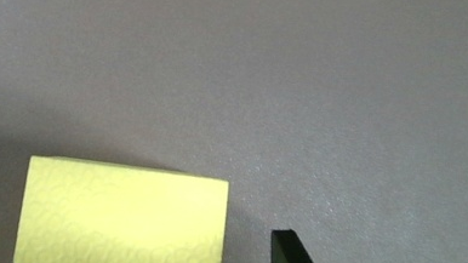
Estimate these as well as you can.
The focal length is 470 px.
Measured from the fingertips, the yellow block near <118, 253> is 1.2 inches away.
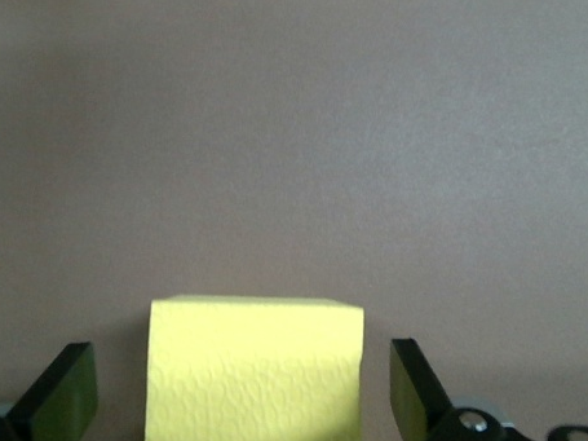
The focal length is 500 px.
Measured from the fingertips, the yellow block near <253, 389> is 1.1 inches away.
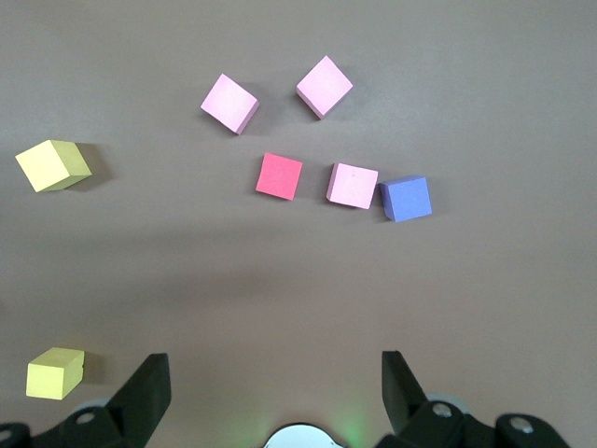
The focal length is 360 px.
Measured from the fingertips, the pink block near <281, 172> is 16.4 inches away.
